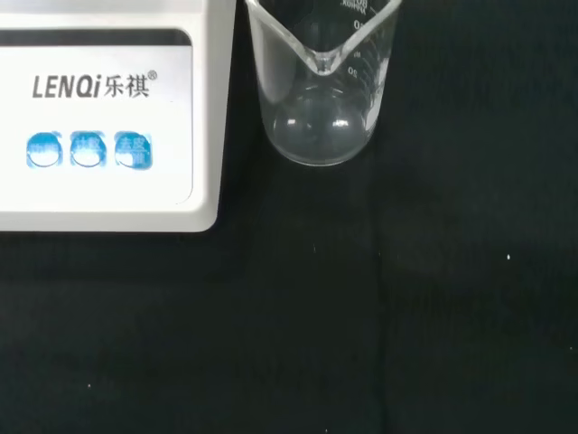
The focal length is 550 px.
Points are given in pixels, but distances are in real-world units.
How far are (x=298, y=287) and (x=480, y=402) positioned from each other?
7.4 cm

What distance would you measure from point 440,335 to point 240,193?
0.096m

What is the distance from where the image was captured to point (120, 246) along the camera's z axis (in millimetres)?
217

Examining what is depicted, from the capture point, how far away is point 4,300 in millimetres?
208

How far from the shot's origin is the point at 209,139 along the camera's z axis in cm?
20.3

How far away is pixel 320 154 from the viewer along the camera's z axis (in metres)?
0.225

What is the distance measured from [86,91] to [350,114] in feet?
0.315

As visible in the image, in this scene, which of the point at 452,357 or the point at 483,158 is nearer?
the point at 452,357

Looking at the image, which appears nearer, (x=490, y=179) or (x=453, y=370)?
(x=453, y=370)

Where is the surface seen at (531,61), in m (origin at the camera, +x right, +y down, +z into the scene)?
(0.111, -0.073, 0.258)

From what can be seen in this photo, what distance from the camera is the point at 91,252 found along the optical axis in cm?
21.6

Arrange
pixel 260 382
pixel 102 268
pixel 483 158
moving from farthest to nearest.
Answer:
pixel 483 158 > pixel 102 268 > pixel 260 382

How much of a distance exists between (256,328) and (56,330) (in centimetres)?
7.3

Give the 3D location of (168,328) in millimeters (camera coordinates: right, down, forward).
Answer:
(-45, 41, 202)

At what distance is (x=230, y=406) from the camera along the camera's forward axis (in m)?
0.189

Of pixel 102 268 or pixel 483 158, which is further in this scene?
pixel 483 158

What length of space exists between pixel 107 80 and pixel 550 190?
0.177m

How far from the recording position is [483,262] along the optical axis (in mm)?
212

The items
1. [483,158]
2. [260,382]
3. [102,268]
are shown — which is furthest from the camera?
[483,158]

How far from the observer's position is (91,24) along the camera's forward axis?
200mm

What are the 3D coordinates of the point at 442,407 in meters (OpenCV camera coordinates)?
(0.051, 0.064, 0.189)

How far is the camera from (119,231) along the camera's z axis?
8.66 inches
